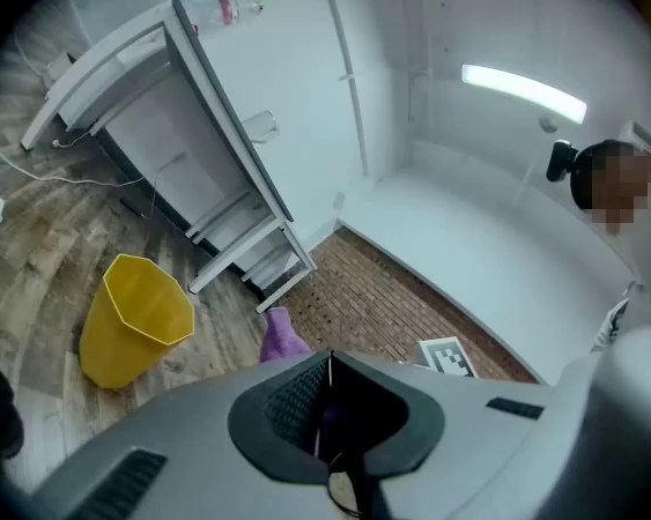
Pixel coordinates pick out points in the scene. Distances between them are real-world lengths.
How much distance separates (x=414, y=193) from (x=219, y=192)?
2334 mm

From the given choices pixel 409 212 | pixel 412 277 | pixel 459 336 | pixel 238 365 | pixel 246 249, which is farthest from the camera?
pixel 409 212

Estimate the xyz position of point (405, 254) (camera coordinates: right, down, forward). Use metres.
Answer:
(0.844, -0.060, 1.747)

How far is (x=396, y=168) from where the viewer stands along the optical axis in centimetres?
249.3

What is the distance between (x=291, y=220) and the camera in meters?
1.02

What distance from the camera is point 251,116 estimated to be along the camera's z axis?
1.06m

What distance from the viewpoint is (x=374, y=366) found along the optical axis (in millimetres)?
80

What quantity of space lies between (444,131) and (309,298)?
2870 mm

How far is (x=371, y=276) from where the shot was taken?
1837 millimetres

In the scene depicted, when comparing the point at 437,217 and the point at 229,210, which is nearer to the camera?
the point at 229,210

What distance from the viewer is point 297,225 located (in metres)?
2.03

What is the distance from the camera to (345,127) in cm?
161.2

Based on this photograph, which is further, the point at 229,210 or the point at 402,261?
the point at 402,261

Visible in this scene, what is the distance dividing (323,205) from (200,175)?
1346mm

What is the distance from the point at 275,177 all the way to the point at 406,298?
5.655 feet

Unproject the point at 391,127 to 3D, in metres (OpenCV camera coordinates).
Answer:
(0.864, -1.774, 1.933)

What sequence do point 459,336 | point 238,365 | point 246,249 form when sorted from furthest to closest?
point 459,336 > point 246,249 > point 238,365

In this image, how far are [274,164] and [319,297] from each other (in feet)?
4.59

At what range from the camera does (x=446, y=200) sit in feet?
6.53

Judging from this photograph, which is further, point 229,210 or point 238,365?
point 229,210

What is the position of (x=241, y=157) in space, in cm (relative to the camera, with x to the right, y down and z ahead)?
(-37.2, -45.5, 67.2)

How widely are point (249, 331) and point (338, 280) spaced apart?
3.487 feet

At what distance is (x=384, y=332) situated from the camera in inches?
58.85
